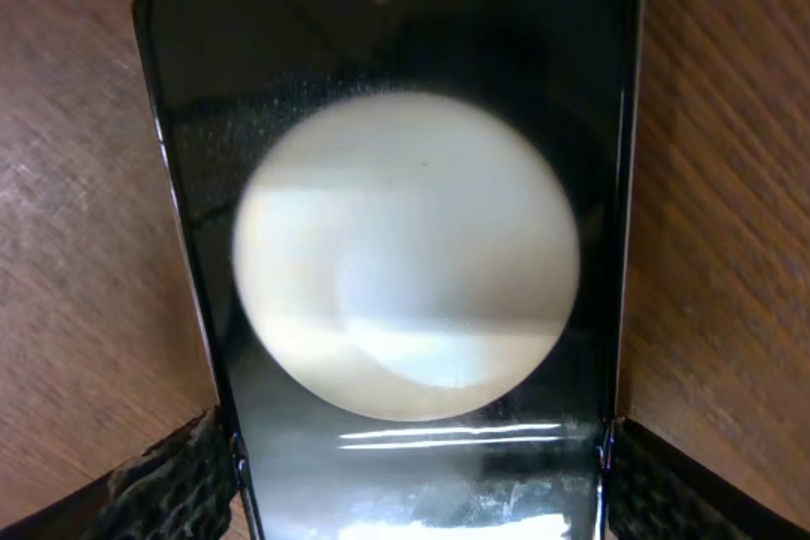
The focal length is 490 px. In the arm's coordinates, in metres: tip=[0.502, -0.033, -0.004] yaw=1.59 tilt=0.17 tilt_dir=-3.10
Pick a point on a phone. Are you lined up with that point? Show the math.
Phone: at (491, 471)
Where the gripper would land: (425, 442)
Offset right in the image ≈ 0.013 m
Offset up in the image ≈ -0.006 m
Image right, in the arm's axes = (cos(yaw), sin(yaw)) = (cos(1.59), sin(1.59)) = (-0.019, 1.000)
Image up, in the arm's axes = (-sin(yaw), cos(yaw)) = (-1.000, -0.019)
Move = offset right × image right + offset up × image up = 0.013 × (-0.019, 1.000) + (-0.006) × (-1.000, -0.019) = (0.006, 0.013) m
Target = tip + move = (0.502, -0.033) + (0.006, 0.013) = (0.508, -0.020) m
Distance to move = √(0.006² + 0.013²) = 0.014 m
Lined up (within 0.02 m)? 0.014 < 0.02, so yes
